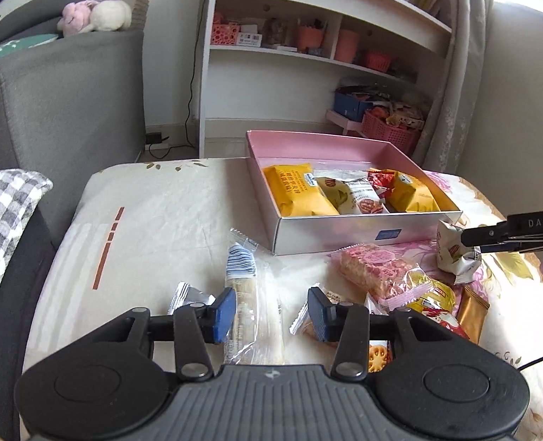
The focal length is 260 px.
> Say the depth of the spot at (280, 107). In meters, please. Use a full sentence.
The range from the camera to the spot at (280, 107) is 1.181 meters.
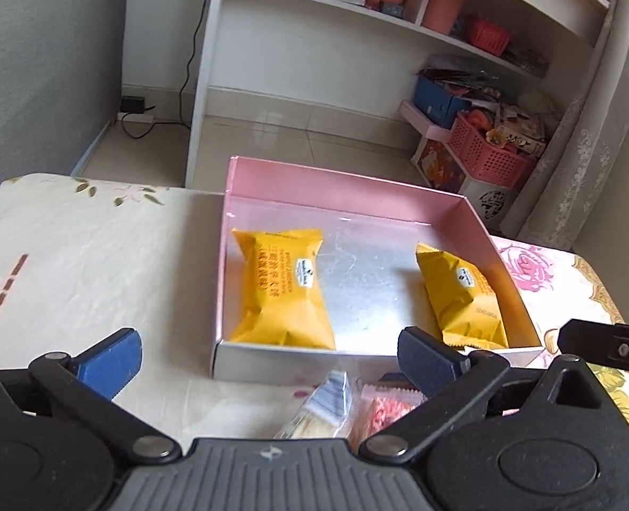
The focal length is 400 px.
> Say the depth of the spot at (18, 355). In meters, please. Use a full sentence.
The range from the camera to the spot at (18, 355) is 0.197 meters.
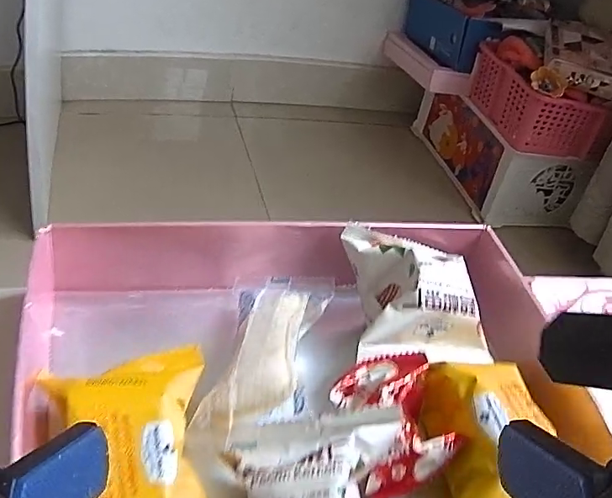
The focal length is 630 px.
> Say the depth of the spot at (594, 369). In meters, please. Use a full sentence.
The range from the camera to the spot at (594, 369) is 0.138 meters.
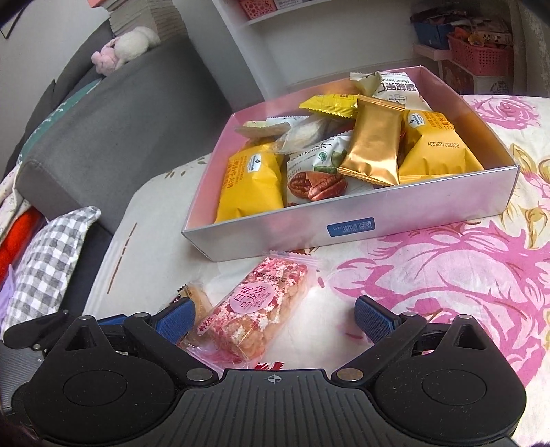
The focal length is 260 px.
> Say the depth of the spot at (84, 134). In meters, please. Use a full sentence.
The range from the camera to the spot at (84, 134) is 0.374 meters.
